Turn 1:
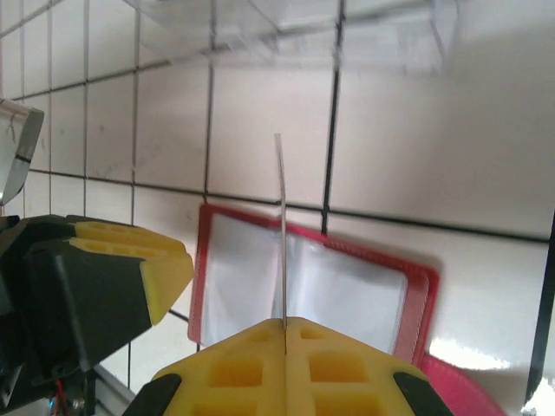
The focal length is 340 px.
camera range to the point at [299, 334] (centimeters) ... 7.9
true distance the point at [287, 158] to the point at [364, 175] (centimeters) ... 5.0
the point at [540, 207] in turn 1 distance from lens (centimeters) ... 12.9
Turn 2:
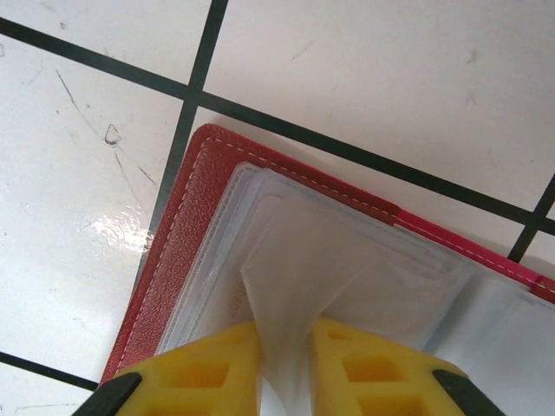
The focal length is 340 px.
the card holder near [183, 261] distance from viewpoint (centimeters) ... 9.9
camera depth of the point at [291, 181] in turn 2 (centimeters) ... 9.1
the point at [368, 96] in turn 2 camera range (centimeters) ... 8.8
